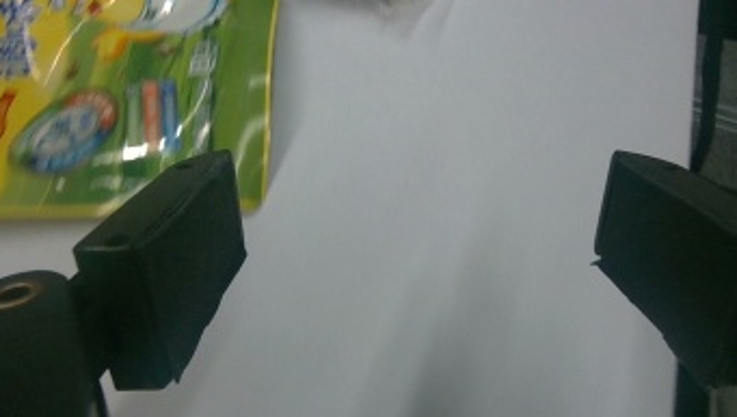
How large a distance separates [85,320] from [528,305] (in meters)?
0.132

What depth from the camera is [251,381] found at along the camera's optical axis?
0.475 feet

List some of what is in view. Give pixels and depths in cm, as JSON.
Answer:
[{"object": "yellow-green spout pouch", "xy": [72, 102], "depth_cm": 19.4}]

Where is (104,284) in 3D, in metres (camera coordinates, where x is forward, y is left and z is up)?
(0.071, 0.039, -0.011)

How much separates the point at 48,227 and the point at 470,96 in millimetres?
182

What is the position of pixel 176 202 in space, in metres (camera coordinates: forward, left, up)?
(0.082, 0.033, 0.001)

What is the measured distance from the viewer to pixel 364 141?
0.666ft

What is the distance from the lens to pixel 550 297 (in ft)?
0.526

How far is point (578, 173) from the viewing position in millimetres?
193

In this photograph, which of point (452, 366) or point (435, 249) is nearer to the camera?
point (452, 366)

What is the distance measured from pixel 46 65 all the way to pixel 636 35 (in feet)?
0.961

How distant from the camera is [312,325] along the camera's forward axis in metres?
0.155

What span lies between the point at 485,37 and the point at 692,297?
203 mm

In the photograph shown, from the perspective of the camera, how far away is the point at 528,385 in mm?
143

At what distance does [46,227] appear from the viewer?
0.178m

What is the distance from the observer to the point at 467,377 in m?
0.145
